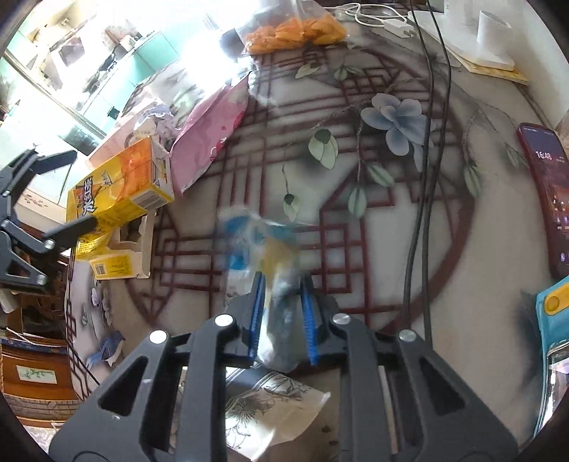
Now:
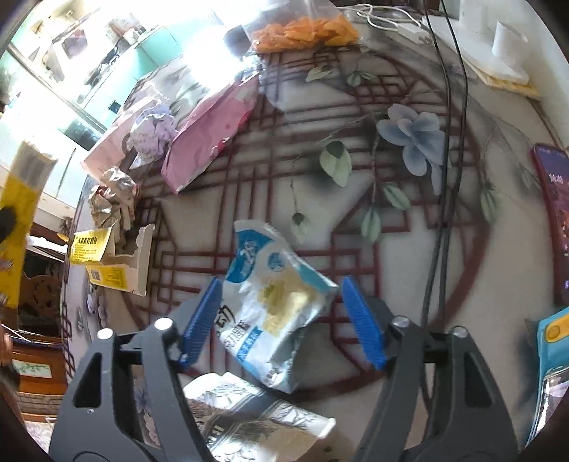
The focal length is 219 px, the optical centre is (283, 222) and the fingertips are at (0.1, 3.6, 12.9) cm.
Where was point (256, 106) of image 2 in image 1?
[248, 106]
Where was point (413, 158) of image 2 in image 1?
[396, 140]
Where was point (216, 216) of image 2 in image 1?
[214, 202]
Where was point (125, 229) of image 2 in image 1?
[128, 220]
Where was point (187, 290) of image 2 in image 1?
[188, 272]
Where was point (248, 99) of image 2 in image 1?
[240, 100]
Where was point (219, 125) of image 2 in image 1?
[216, 127]
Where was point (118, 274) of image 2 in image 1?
[123, 261]
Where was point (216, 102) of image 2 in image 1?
[211, 105]
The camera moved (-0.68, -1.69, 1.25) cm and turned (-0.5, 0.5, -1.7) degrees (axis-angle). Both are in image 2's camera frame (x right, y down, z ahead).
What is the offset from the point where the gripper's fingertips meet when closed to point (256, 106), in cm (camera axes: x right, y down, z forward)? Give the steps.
Same point in image 1: (248, 106)
Lens distortion: too large to triangulate
Depth by eye ≈ 21.6 cm
Right of the camera ≈ -3.0 cm
Down from the camera ≈ -12.8 cm
From the fingertips = (right, down, depth) − fingertips = (-3.0, -12.8, 21.6) − (0.1, 3.6, 12.9) = (-3.1, -16.4, 8.7) cm
Between the fingers? no
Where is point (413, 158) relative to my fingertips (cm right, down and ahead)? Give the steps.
Same point in image 1: (396, 140)
Lens distortion: too large to triangulate
Depth by eye ≈ 14.5 cm
Right of the camera ≈ 10.3 cm
Down from the camera ≈ -5.1 cm
From the fingertips = (right, down, depth) − fingertips = (10.3, -5.1, 14.5) − (0.1, 3.6, 12.9) = (10.2, -8.7, 1.6) cm
Between the fingers? no
